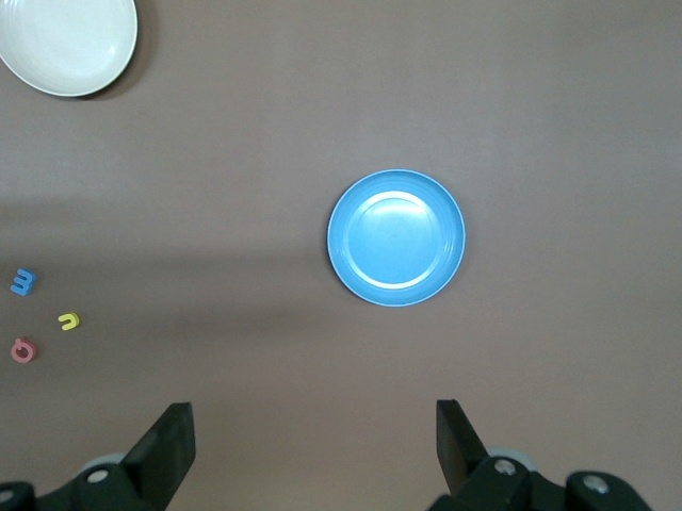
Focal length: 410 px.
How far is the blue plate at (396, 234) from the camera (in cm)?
58.5
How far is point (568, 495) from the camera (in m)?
0.098
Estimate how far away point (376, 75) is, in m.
0.583
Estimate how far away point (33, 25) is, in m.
0.565
